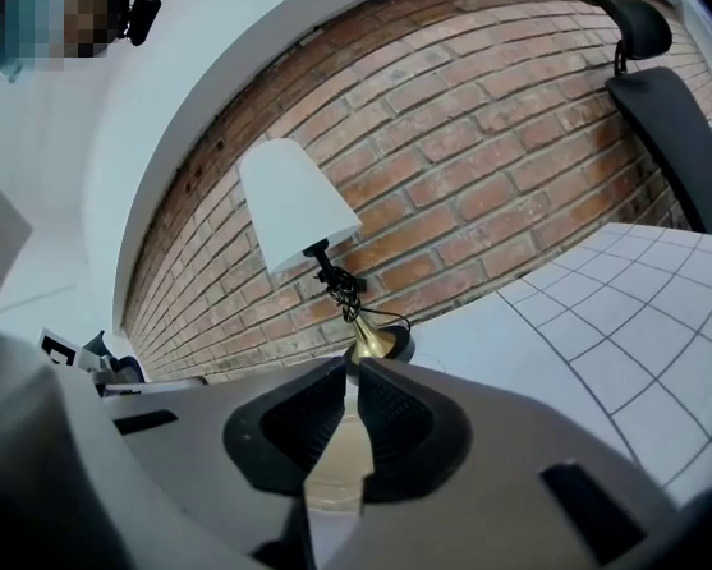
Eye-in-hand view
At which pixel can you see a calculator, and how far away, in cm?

No calculator in view, so I can't say.

